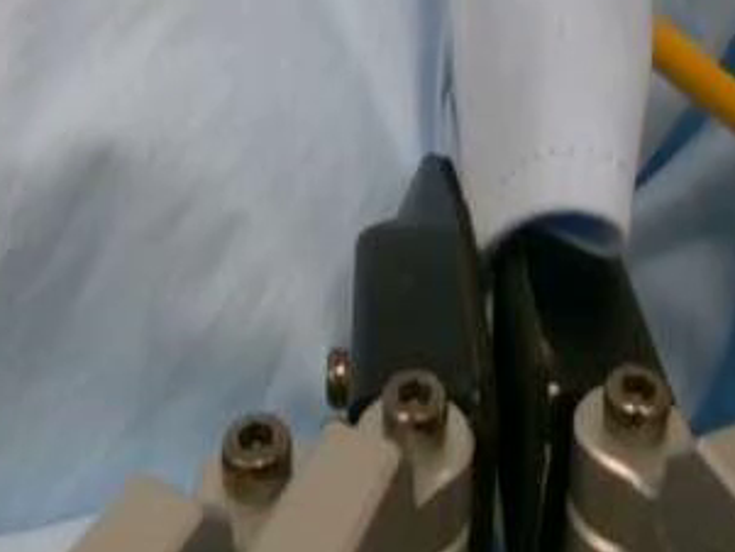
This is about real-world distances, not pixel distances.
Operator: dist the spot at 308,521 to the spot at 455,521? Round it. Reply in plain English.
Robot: My estimate is 2 cm.
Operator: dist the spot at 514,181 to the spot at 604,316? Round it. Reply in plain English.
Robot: My estimate is 2 cm.
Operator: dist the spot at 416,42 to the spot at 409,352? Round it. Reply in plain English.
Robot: My estimate is 6 cm.
